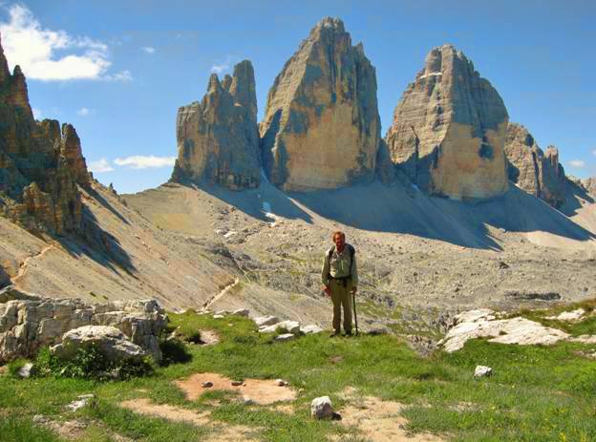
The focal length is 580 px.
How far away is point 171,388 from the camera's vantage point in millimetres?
10438

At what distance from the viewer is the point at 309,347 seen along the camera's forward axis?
45.8ft

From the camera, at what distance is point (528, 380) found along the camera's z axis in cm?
1152

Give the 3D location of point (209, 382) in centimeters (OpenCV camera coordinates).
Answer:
(-166, 303, 1086)

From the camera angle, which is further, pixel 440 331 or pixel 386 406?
pixel 440 331

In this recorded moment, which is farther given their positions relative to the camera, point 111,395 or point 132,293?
point 132,293

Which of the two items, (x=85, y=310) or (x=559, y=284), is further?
(x=559, y=284)

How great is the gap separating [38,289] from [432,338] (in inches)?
1265

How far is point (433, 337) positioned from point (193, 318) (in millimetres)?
34248

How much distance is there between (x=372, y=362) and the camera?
1254 cm

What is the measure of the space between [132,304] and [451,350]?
843 cm

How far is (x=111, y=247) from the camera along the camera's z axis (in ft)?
134

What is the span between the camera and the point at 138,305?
15273 mm

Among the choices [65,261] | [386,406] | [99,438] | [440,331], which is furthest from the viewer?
[440,331]

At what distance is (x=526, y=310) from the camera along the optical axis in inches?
794

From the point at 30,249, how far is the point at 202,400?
23421mm

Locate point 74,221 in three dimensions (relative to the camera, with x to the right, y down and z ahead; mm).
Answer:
(-14986, 0, 38656)

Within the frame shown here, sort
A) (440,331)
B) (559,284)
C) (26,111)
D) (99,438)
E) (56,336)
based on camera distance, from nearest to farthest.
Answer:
(99,438) → (56,336) → (26,111) → (440,331) → (559,284)

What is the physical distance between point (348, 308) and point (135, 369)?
612 cm

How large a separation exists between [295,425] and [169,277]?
35.3m

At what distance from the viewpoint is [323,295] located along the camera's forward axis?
212 feet

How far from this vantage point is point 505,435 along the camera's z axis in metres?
7.76

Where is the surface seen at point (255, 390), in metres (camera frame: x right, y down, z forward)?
(-0.78, 3.12, 10.59)
